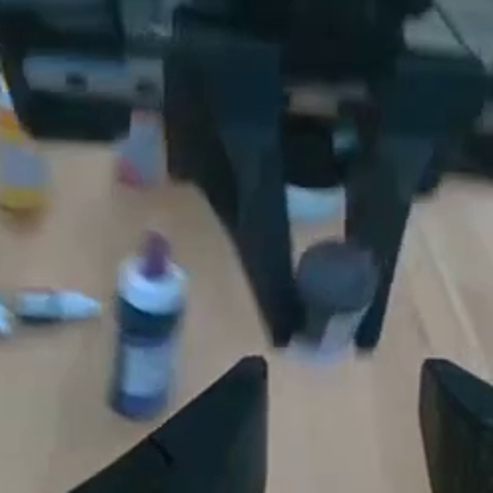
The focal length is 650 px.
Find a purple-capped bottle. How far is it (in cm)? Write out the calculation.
Pixel: (150, 280)
Edge pixels: (119, 324), (179, 328)
Size in pixels = sqrt((179 - 119)**2 + (328 - 324)**2) = 60 px
Actual size ~ 3.0 cm
Depth = focal length * actual size / size in pixels = 650 * 3.0 / 60 = 32.5 cm
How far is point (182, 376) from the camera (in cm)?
40.3
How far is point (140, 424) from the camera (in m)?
0.369
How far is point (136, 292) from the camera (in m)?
0.319
